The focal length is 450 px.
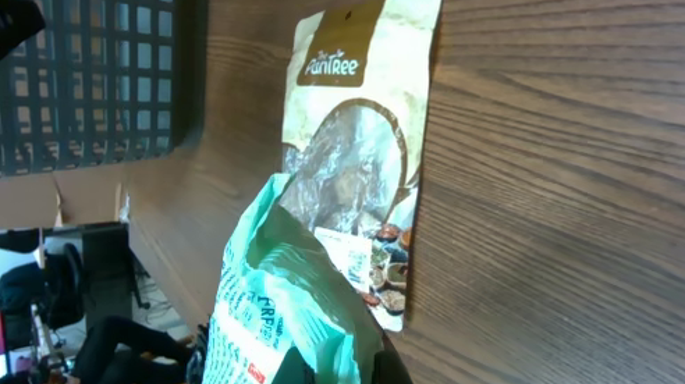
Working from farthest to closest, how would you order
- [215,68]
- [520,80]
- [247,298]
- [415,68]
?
[215,68] > [415,68] > [520,80] > [247,298]

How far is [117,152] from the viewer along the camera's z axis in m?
0.514

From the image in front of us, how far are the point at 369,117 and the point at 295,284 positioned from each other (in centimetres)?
22.4

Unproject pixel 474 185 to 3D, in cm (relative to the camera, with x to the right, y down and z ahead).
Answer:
(7.9, -0.4, 27.0)

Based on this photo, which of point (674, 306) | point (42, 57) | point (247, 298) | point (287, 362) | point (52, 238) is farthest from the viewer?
point (52, 238)

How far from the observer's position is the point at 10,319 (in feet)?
8.601

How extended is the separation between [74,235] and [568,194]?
4538mm

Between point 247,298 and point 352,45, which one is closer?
point 247,298

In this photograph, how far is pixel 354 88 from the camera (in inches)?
12.31

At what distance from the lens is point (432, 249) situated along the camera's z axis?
0.299 metres

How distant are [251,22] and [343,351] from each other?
44.4cm

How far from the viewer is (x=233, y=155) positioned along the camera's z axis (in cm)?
52.1

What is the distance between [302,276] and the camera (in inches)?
4.01

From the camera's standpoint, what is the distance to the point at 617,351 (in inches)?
8.28

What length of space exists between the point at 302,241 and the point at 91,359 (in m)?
2.132

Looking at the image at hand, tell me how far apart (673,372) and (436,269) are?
138 mm

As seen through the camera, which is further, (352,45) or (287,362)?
(352,45)

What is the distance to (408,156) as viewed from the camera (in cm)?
29.8

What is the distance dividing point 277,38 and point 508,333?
12.79 inches

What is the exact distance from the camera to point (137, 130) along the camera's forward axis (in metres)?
0.517

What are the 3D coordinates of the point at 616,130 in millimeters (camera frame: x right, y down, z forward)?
(128, -29, 206)

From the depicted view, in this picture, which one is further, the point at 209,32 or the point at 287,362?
the point at 209,32

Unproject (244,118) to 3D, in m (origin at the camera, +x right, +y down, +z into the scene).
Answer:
(-0.105, -0.078, 0.494)
